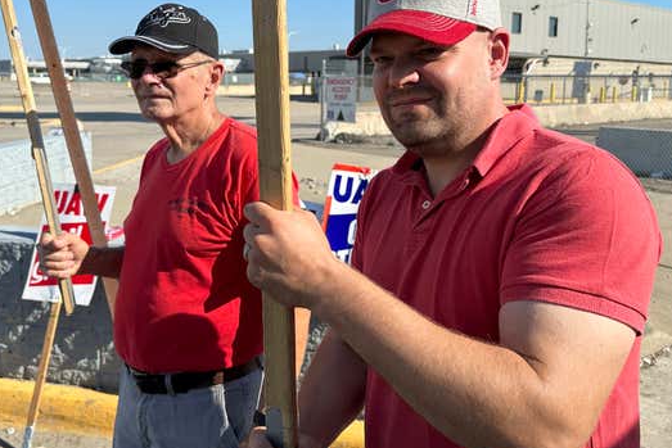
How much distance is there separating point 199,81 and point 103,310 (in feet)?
6.66

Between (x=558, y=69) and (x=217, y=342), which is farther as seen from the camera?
(x=558, y=69)

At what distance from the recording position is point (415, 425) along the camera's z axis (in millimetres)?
1528

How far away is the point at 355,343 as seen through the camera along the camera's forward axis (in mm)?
1174

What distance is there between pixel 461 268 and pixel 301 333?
1.40 metres

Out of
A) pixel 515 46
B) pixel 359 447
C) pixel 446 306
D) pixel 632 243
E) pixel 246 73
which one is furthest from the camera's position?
pixel 246 73

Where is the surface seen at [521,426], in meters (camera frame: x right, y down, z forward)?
(0.29, 0.32, 1.11)

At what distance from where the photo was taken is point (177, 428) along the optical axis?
2.52 metres

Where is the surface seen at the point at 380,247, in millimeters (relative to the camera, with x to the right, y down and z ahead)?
(108, 55, 1706)

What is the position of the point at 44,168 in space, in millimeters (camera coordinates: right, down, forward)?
(-1089, -207, 2702)

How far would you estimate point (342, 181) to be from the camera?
3.88 meters

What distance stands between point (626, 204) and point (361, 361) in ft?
2.80

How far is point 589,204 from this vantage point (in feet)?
3.96

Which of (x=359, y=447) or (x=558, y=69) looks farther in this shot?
(x=558, y=69)

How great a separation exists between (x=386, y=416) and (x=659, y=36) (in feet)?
190

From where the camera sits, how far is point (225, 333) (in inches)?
100

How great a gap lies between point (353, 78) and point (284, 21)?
59.7ft

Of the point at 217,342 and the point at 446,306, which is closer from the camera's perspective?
the point at 446,306

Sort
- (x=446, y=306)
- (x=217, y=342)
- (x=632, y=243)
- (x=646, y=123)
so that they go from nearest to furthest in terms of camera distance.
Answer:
(x=632, y=243)
(x=446, y=306)
(x=217, y=342)
(x=646, y=123)

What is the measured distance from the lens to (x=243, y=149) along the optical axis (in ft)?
8.30

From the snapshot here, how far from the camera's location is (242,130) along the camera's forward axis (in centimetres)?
264

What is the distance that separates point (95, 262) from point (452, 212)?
1.92m

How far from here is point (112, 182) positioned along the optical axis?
37.9 feet
